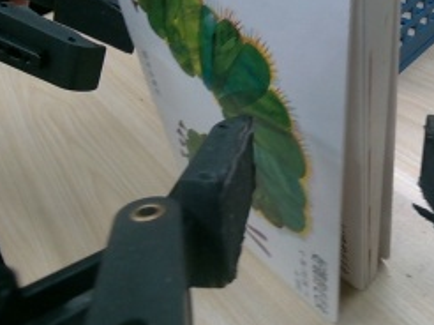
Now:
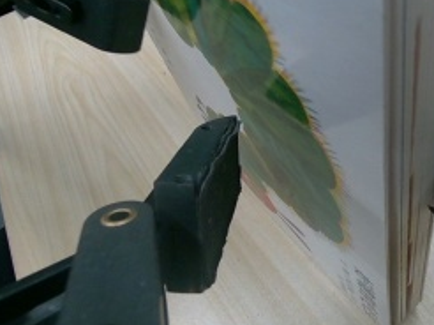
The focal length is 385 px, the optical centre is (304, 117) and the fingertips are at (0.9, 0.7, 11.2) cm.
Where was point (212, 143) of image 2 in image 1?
[231, 141]
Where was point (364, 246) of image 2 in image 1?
[322, 228]
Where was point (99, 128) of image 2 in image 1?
[82, 151]
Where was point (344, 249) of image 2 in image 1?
[305, 237]
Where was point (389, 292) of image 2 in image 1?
[339, 267]
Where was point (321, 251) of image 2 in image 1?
[282, 249]
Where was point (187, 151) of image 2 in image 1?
[208, 149]
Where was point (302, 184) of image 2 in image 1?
[275, 181]
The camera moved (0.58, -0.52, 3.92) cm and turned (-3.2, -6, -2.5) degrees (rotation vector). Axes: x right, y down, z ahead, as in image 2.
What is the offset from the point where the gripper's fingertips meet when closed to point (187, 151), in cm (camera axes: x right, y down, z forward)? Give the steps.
Same point in image 1: (208, 149)
Lens distortion: small
Without the rotation = (208, 149) rotated by (3.2, 6, 2.5) degrees = (249, 124)
Shift in x = 249 - 187 = 62 px
Pixels from centre = 249 - 304 = -55 px
Depth = (focal length * move right - pixels from centre * move ahead) / shift = (385 * 0.58 - (-55) * 3.92) / 62 = (223.3 - (-215.6)) / 62 = 438.9 / 62 = 7.1 cm
Right of the camera = (x - centre x) * depth / focal length = (187 - 304) * 7.1 / 385 = -2.2 cm
Down from the camera = (y - centre y) * depth / focal length = (151 - 117) * 7.1 / 385 = 0.6 cm
Offset = (right, down, depth) - fingertips = (-2.2, 0.6, 7.1) - (0.9, 0.7, 11.2) = (-3.1, -0.1, -4.1) cm
Between the fingers? maybe
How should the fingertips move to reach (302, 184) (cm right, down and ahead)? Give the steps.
Same point in image 1: (275, 181)
Lens distortion: small
Without the rotation = (275, 181) rotated by (3.2, 6, 2.5) degrees = (313, 158)
Shift in y = 158 - 184 = -26 px
Pixels from centre = 158 - 117 = 41 px
Depth = (focal length * move down - pixels from centre * move ahead) / shift = (385 * (-0.52) - 41 * 3.92) / (-26) = (-200.2 - 160.72) / (-26) = -360.92 / (-26) = 13.9 cm
Right of the camera = (x - centre x) * depth / focal length = (302 - 304) * 13.9 / 385 = -0.1 cm
Down from the camera = (y - centre y) * depth / focal length = (184 - 117) * 13.9 / 385 = 2.4 cm
Offset = (right, down, depth) - fingertips = (-0.1, 2.4, 13.9) - (0.9, 0.7, 11.2) = (-1.0, 1.7, 2.7) cm
Between the fingers? no
